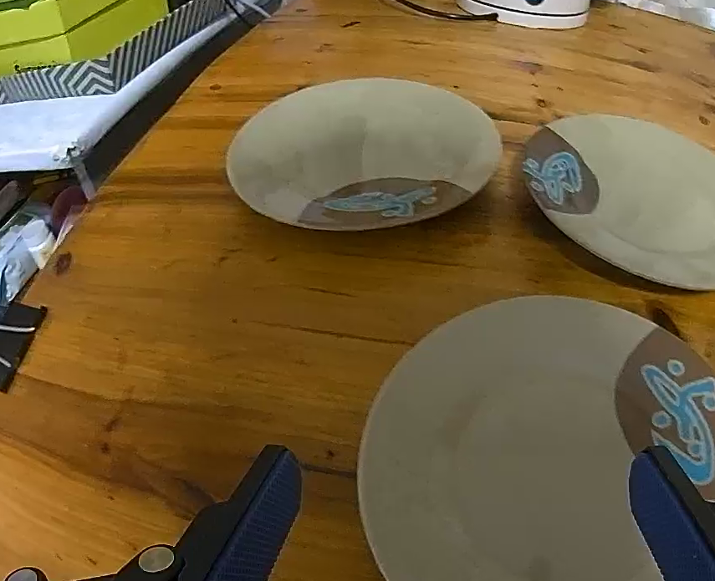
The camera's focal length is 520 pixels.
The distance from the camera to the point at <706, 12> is 0.519 m.
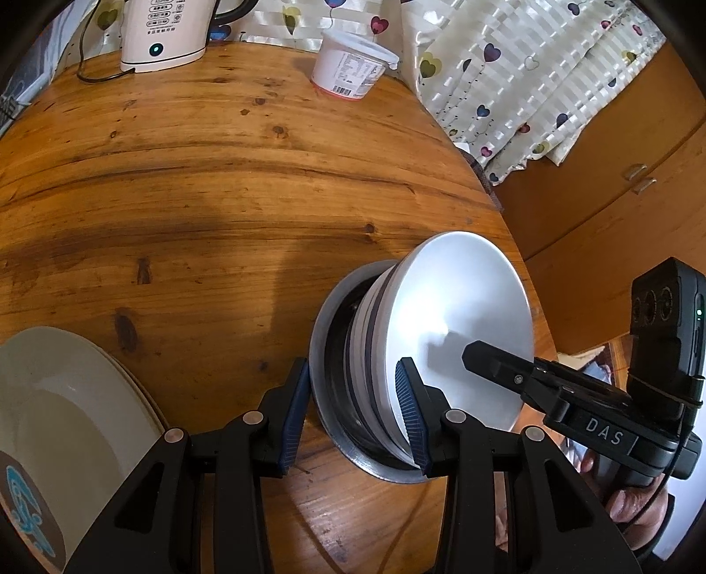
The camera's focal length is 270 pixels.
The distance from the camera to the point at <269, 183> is 0.197 m.
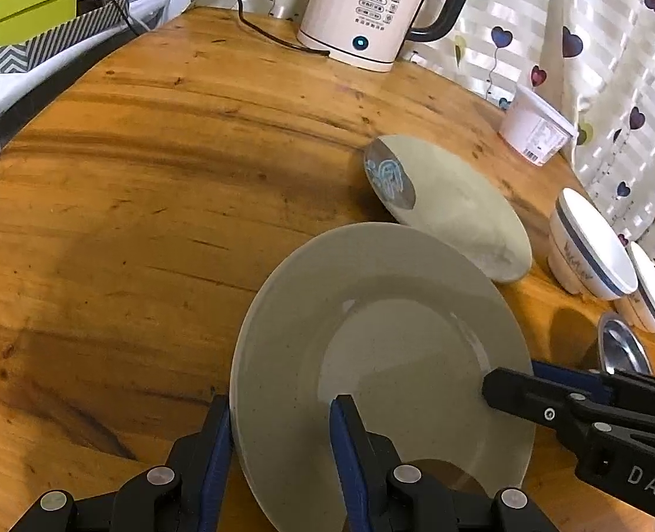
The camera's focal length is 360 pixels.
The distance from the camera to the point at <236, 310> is 0.162 m.
